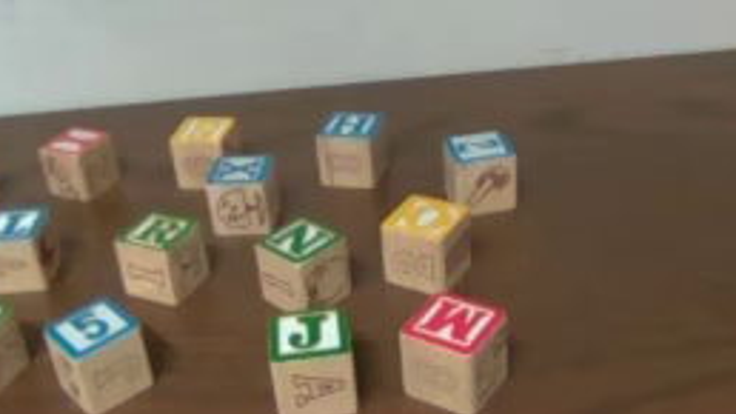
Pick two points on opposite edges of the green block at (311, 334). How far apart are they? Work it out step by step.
Physical size ≈ 2.9 cm
Edges: (271, 340), (350, 329)
Size in pixels = √((350 - 271)² + (340 - 329)²) = 80 px
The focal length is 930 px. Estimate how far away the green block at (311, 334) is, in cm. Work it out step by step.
Distance = focal length · physical size / size in pixels = 930 · 2.9 / 80 = 33.7 cm
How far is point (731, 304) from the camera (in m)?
0.372
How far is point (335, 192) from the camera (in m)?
0.491
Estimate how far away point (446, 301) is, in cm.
35.0
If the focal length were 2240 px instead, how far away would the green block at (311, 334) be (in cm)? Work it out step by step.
Distance = focal length · physical size / size in pixels = 2240 · 2.9 / 80 = 81.2 cm
